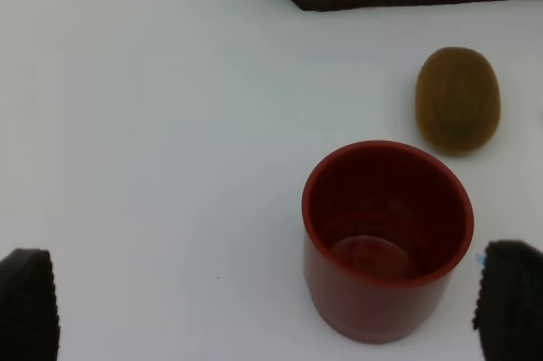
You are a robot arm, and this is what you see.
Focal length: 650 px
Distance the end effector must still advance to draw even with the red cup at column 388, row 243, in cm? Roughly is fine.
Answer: 23 cm
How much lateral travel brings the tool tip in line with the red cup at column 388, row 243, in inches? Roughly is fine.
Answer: right 3 in
